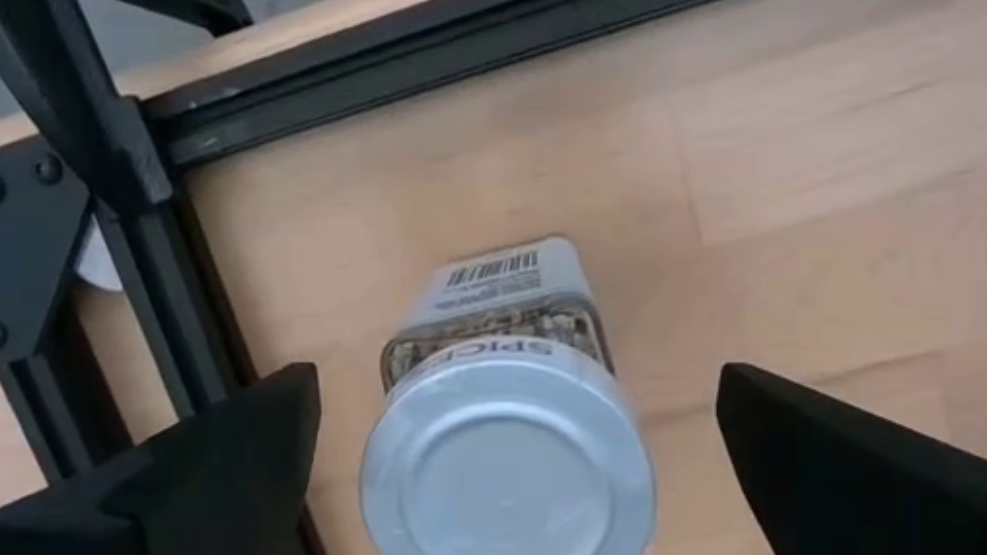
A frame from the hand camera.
The distance from the fingertips to the black frame rail at column 417, row 51 is 0.096 metres.
